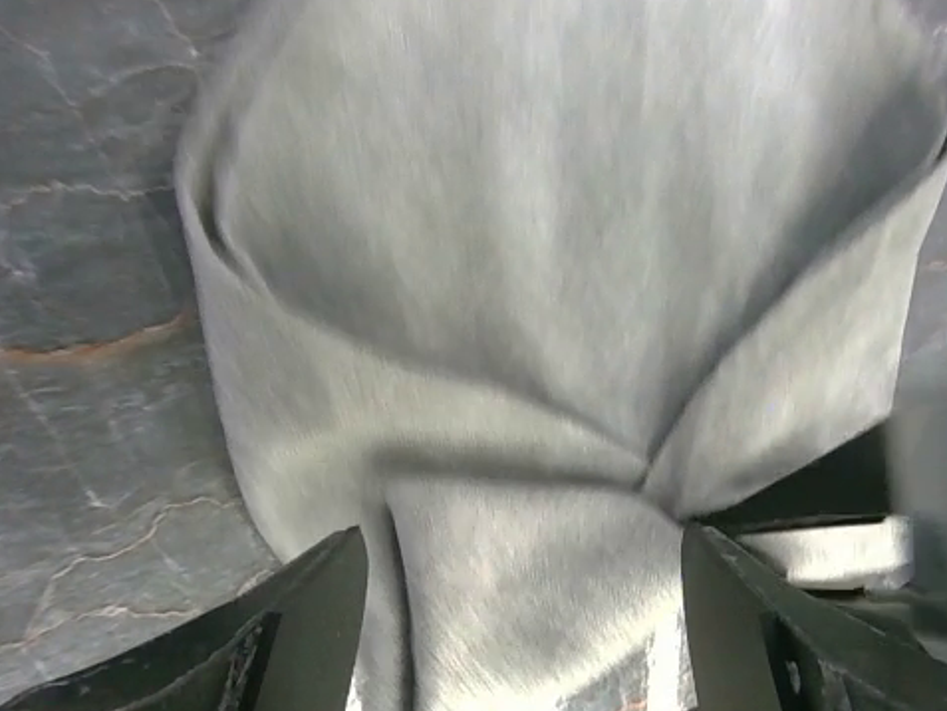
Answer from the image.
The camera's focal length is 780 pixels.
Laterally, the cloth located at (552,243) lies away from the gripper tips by 0.7 centimeters right.
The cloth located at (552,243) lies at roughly 20.2 centimeters from the camera.
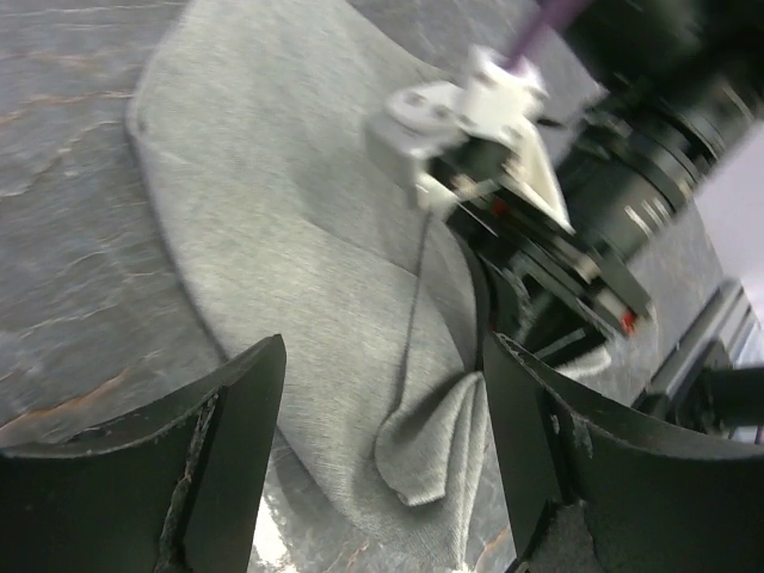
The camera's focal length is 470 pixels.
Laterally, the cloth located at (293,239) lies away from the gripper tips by 4.5 centimeters left.
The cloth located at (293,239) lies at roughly 23.1 centimeters from the camera.
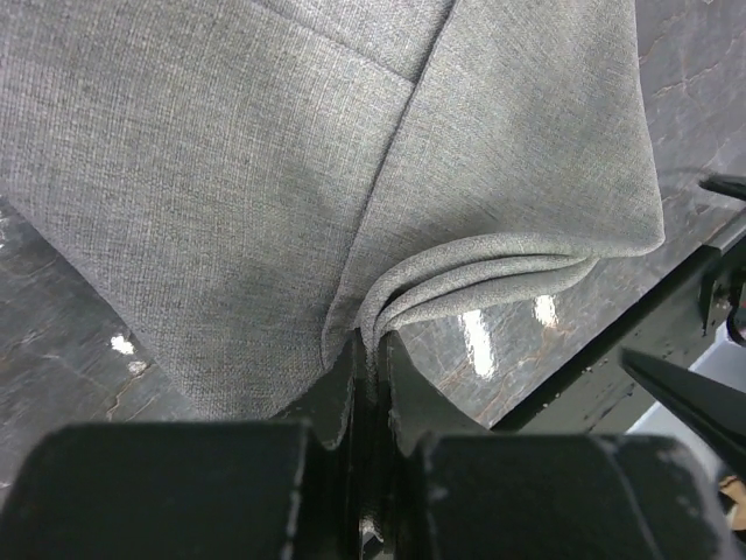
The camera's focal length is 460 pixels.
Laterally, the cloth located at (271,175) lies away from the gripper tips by 3.3 centimeters left.
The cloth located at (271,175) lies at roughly 14.6 centimeters from the camera.
